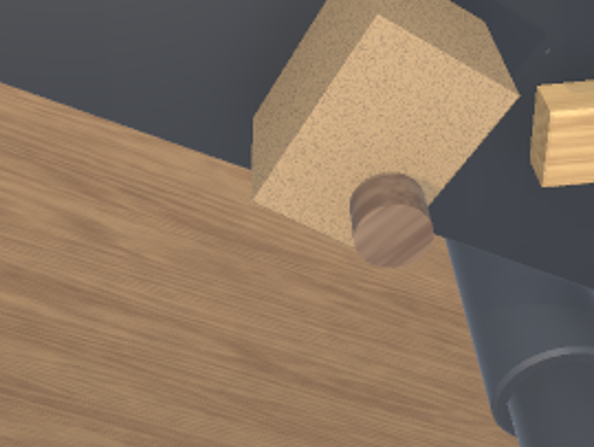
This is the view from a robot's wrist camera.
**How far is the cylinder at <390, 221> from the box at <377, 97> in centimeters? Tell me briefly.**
approx 5 centimetres

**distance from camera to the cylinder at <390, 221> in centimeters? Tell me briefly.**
Approximately 36 centimetres.

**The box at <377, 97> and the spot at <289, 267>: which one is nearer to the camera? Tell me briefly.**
That would be the box at <377, 97>.

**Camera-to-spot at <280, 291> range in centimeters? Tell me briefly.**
Around 153 centimetres.

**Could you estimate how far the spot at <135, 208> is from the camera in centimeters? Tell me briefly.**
Maybe 141 centimetres.

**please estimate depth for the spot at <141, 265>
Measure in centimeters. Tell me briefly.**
Estimated at 148 centimetres.

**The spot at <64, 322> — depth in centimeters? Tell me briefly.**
The depth is 155 centimetres.

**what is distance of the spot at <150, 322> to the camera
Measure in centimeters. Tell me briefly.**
Depth: 156 centimetres.

